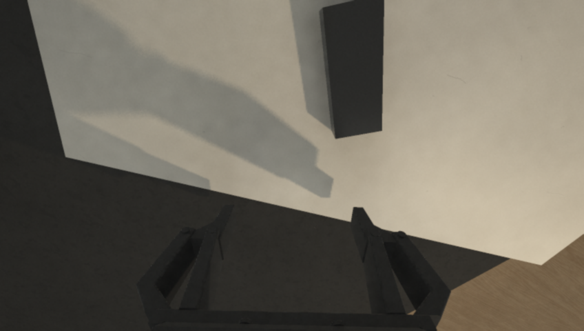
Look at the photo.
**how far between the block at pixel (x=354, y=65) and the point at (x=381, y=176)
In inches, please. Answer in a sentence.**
The vector from the block at pixel (x=354, y=65) to the point at (x=381, y=176) has a length of 3.2 inches.

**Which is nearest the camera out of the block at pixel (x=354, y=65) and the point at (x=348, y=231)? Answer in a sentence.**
Looking at the block at pixel (x=354, y=65) and the point at (x=348, y=231), the camera sits closer to the block at pixel (x=354, y=65).

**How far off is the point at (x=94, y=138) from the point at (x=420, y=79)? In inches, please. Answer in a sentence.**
The point at (x=420, y=79) and the point at (x=94, y=138) sit about 8.0 inches from each other.

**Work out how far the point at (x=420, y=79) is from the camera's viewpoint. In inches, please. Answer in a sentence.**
The distance from the camera to the point at (x=420, y=79) comes out to 4.9 inches.

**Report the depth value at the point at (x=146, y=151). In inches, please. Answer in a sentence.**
From the lens, the point at (x=146, y=151) is about 5.7 inches away.

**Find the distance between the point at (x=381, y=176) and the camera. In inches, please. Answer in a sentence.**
The camera is separated from the point at (x=381, y=176) by 6.1 inches.

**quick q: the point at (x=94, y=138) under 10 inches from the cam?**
Yes.

